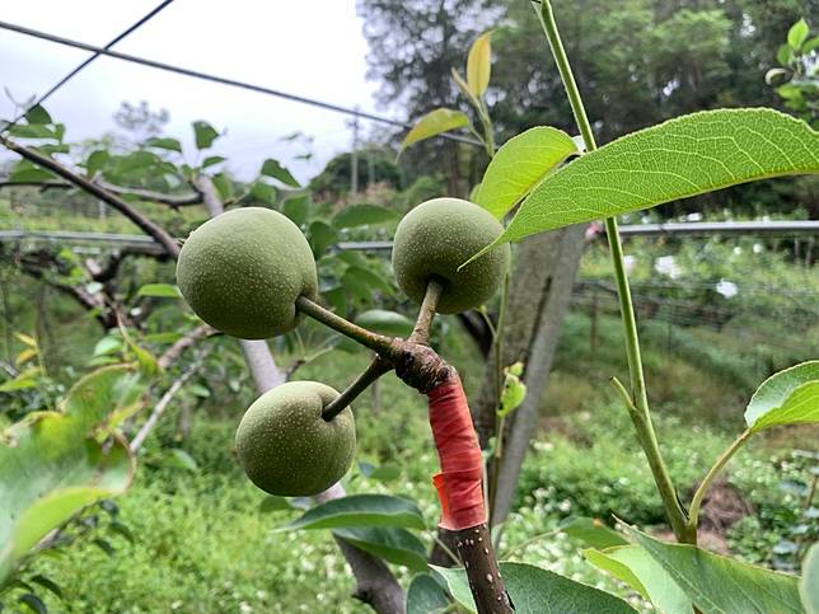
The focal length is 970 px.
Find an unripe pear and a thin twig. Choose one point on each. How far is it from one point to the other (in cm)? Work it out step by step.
Unripe pear: pixel (247, 272), depth ≈ 27.2 cm
Thin twig: pixel (710, 479), depth ≈ 28.8 cm
Offset across the image ≈ 14.9 cm
Depth offset = 28.8 - 27.2 = 1.6 cm
Distance = √(offset across the image² + depth offset²) = √(14.9² + 1.6²) = 15.0 cm
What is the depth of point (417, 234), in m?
0.297
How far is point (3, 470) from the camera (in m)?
0.256
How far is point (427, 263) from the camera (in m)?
0.296
